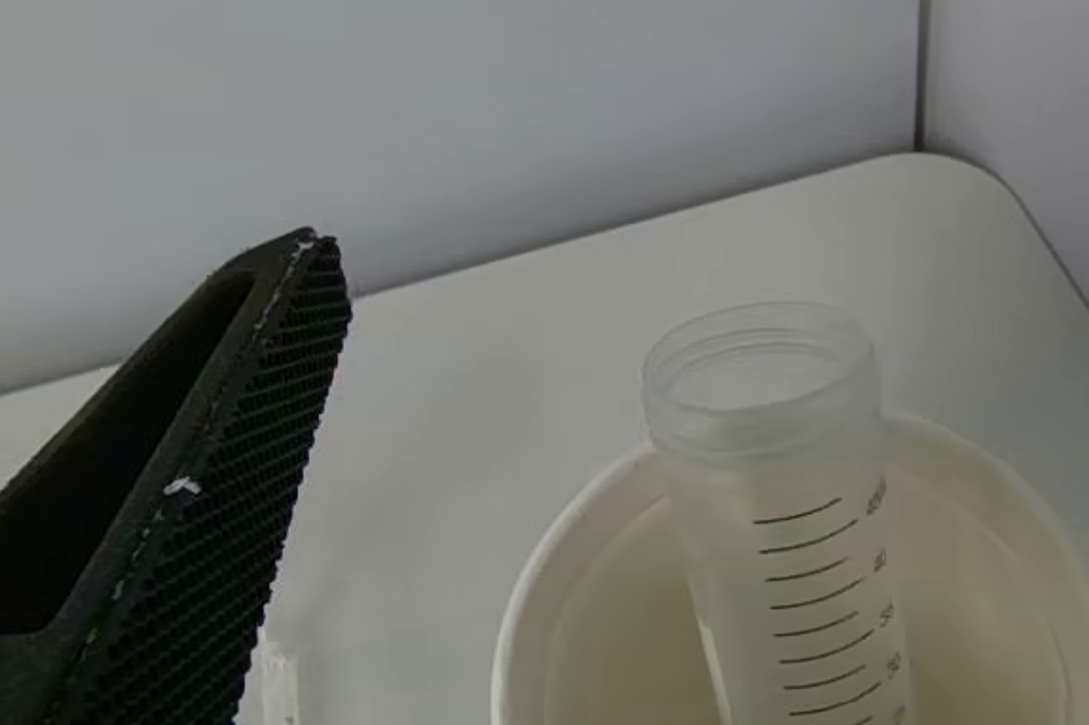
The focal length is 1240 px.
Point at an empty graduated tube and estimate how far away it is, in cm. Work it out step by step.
Position in the image: (803, 596)
Edges: (705, 650), (899, 613)
Apparent span = √((899 - 705)² + (650 - 613)²) = 197 px
Physical span ≈ 2.7 cm
Distance = focal length × physical span / apparent span = 1240 × 2.7 / 197 = 17.0 cm
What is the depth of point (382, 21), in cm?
28.6
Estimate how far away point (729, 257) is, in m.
0.322
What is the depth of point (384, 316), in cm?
31.9
